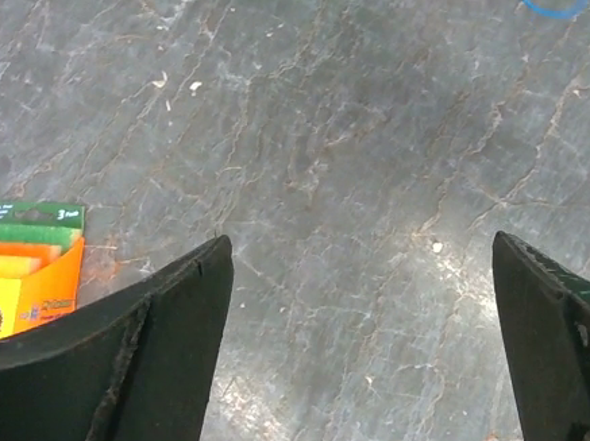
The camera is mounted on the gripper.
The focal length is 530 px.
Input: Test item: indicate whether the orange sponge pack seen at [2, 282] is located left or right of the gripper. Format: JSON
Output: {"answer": "left"}
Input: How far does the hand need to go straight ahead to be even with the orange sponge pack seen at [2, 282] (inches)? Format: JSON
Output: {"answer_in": 2.3}
